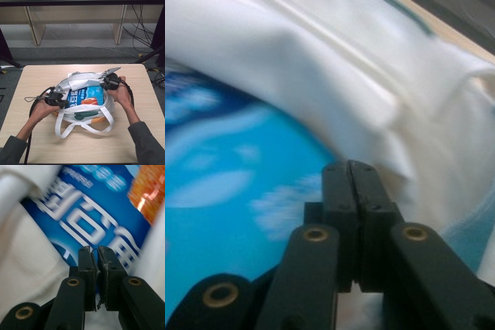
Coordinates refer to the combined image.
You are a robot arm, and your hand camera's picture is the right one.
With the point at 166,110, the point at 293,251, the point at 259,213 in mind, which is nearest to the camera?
the point at 293,251

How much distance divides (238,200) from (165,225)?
0.027 m

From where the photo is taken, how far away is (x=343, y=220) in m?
0.077

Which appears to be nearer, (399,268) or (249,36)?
(399,268)

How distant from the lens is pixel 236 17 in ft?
0.413

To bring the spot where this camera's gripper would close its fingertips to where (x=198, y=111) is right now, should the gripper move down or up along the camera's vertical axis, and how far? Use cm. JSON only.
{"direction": "up", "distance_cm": 3.1}

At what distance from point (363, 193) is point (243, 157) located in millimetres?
62

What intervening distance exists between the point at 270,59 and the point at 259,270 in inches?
3.59

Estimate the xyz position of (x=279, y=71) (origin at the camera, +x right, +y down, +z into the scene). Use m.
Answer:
(-0.024, -0.045, 0.141)

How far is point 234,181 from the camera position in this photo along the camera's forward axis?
0.386 ft

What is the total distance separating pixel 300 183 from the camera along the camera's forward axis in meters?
0.120

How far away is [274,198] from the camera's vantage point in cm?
11.5

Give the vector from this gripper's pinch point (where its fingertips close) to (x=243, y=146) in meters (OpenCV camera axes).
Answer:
(-0.042, -0.015, 0.016)

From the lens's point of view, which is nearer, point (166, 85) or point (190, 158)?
point (190, 158)

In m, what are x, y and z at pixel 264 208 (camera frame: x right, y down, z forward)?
(-0.025, 0.016, 0.112)

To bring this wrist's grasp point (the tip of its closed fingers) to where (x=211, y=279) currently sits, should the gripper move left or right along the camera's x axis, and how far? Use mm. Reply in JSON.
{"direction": "left", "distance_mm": 28}

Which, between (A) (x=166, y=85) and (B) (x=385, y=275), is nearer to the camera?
(B) (x=385, y=275)

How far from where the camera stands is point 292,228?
0.108 metres

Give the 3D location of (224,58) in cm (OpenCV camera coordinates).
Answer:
(-5.1, -5.1, 14.2)

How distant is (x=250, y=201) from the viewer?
113mm

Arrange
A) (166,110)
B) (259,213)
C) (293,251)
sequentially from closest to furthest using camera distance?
(293,251)
(259,213)
(166,110)

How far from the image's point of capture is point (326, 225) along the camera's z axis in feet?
0.253

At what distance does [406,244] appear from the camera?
6.6cm

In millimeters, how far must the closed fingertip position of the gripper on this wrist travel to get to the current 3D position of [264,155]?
37

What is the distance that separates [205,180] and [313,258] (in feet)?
0.241

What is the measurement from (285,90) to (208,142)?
4.3 cm

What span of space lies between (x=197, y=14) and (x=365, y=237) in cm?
13.0
